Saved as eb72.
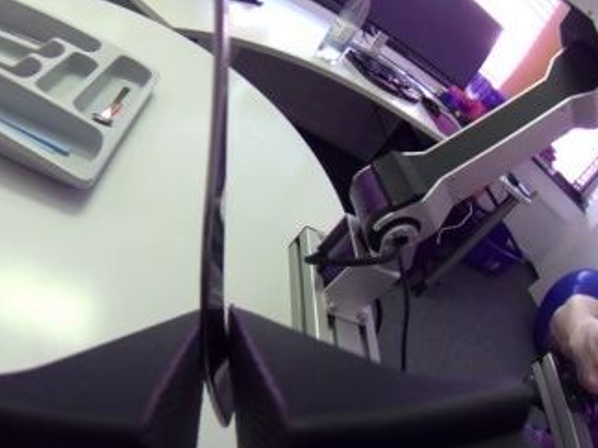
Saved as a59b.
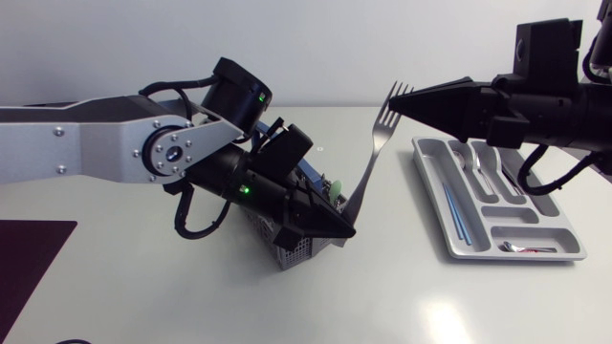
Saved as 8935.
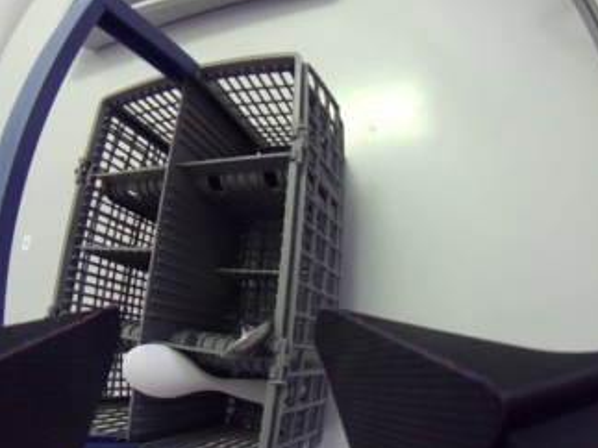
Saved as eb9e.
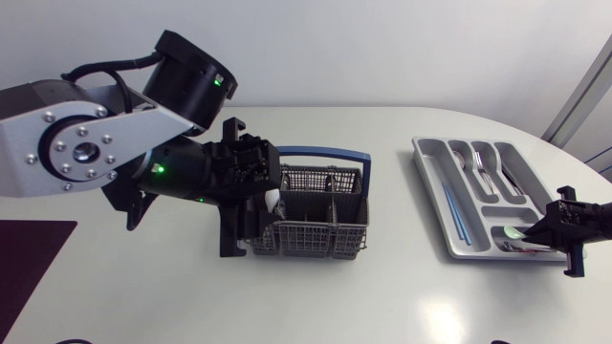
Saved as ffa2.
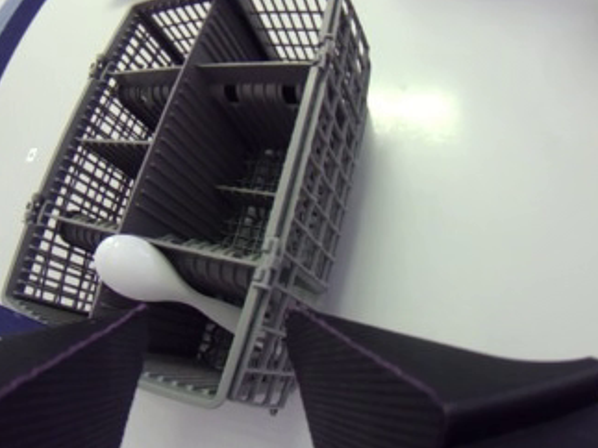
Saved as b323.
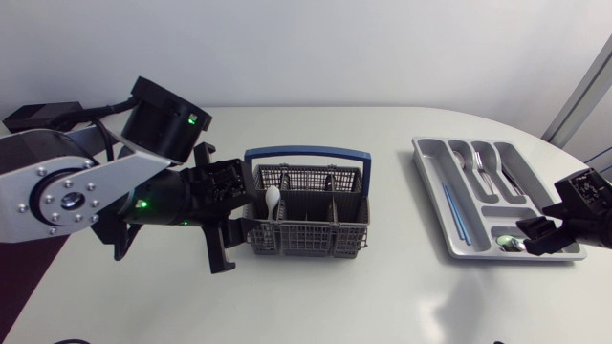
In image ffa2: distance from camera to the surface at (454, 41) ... 1ft
